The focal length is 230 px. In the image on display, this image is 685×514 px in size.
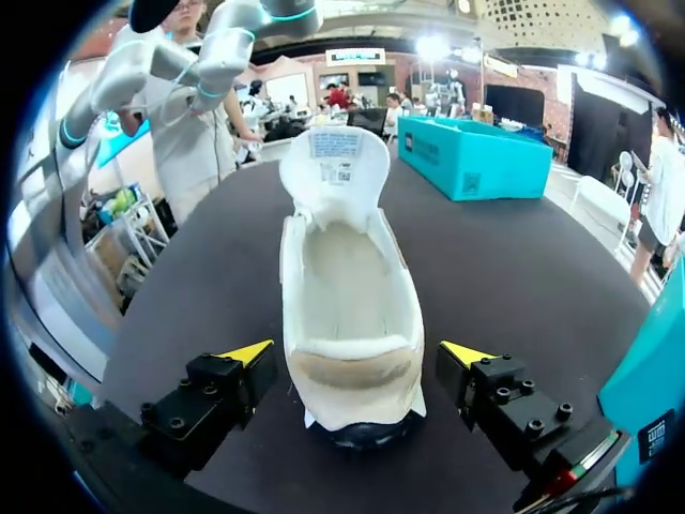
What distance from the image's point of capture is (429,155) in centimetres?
45.3

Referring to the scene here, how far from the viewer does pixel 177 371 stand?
0.570 ft

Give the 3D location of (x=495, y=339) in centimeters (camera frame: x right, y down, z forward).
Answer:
(13.7, 7.6, 18.5)

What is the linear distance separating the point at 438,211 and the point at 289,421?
1.237 feet

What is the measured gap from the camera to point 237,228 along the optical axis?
1.297 ft

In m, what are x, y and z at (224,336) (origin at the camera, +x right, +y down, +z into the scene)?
(-0.150, 0.083, 0.213)

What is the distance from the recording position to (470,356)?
85 mm

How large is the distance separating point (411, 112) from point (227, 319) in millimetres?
4815

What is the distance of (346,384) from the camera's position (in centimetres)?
8.9

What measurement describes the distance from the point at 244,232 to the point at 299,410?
0.330 meters

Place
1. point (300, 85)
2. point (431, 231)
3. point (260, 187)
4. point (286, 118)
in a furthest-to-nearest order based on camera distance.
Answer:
1. point (300, 85)
2. point (286, 118)
3. point (260, 187)
4. point (431, 231)

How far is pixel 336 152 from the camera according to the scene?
136 mm

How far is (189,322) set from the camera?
0.227 m

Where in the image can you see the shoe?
(349, 320)

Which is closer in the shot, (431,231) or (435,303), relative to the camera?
(435,303)

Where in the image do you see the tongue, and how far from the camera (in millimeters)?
(337, 161), 139 millimeters

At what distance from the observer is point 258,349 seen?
0.306 ft

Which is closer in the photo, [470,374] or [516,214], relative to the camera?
[470,374]

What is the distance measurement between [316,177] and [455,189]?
0.339 metres
